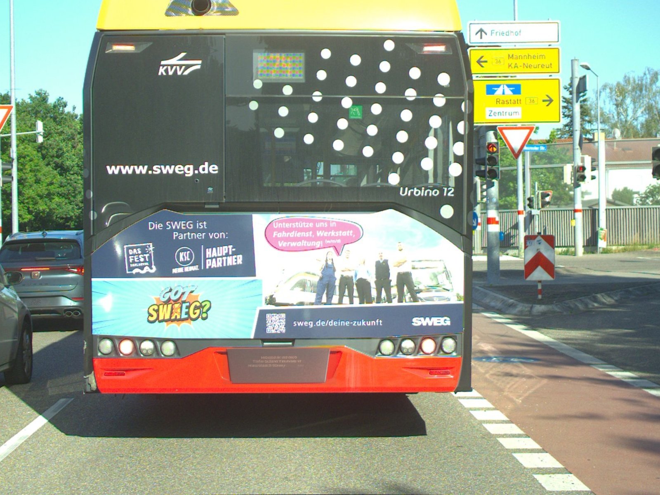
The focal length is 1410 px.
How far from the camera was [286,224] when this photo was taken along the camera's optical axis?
9.45 m

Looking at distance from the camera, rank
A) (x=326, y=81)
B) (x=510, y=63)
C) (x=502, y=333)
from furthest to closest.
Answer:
(x=510, y=63), (x=502, y=333), (x=326, y=81)

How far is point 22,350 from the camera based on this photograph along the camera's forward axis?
41.6ft

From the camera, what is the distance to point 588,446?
9682 mm

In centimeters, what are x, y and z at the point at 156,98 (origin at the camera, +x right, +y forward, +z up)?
(-111, 903, 95)

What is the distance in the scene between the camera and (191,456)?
9239mm

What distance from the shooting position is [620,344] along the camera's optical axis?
17.7 metres

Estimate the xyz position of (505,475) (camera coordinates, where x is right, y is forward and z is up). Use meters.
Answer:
(1.06, 8.55, -1.37)

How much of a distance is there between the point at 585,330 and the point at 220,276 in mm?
11607

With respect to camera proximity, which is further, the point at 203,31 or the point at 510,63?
the point at 510,63

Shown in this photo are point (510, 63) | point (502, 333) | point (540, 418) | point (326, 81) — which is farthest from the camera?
point (510, 63)

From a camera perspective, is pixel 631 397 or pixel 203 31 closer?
pixel 203 31

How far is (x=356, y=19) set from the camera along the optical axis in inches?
357

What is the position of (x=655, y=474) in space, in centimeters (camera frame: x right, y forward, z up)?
(197, 859, -137)

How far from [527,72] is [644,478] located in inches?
900

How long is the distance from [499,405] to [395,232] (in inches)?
125

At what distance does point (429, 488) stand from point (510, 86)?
918 inches

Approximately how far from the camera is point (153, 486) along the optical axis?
8.13 m

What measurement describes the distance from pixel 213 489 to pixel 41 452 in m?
1.80

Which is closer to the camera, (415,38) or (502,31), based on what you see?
(415,38)

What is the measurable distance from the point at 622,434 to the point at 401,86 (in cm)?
310

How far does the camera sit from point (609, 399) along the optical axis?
1221 cm

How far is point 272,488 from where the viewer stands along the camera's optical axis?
26.7 feet
